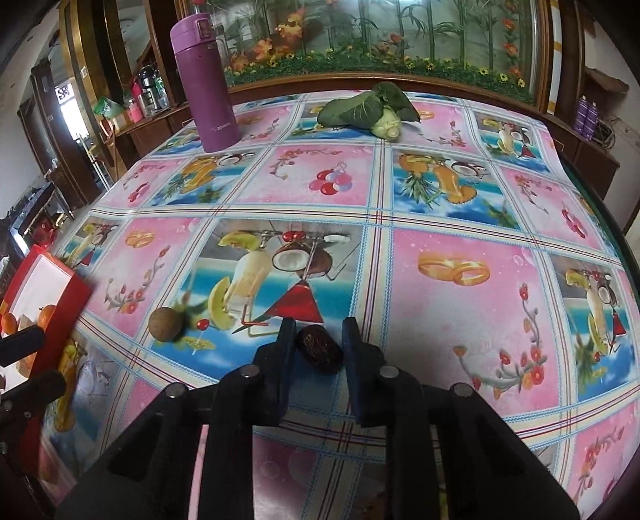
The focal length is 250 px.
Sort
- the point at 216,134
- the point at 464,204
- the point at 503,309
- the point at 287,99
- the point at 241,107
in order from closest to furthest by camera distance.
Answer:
the point at 503,309 < the point at 464,204 < the point at 216,134 < the point at 287,99 < the point at 241,107

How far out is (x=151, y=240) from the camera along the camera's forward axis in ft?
0.68

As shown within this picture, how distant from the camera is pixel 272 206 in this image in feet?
0.69

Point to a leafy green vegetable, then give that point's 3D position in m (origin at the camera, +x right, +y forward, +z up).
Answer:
(368, 108), at (0.066, 0.266, 0.199)

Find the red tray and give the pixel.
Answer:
[60,306]

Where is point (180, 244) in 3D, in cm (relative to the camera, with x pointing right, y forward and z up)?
(-12.2, 19.6, 1.8)

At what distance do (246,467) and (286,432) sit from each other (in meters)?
0.07

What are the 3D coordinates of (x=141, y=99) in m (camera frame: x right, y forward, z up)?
(-1.201, 1.066, 1.125)

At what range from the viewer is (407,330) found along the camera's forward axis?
12.7 centimetres

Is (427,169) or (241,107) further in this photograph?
(241,107)

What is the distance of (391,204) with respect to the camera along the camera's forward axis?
0.639 ft

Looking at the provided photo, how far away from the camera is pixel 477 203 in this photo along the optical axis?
18.9 centimetres

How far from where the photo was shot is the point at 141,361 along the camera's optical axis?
0.418 ft

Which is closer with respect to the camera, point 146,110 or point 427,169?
point 427,169

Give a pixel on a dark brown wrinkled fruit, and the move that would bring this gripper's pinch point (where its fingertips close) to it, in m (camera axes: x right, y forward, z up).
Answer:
[320, 349], offset (0.001, -0.014, -0.005)

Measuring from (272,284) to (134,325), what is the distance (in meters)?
0.12

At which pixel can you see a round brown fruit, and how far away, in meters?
(166,324), 0.129 meters

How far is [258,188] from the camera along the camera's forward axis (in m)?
0.23

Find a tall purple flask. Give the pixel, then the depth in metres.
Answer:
(204,80), 0.243 metres

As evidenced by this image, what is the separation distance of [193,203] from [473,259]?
0.878ft

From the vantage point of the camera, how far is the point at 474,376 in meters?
0.10

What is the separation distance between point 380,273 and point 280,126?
1.071 ft
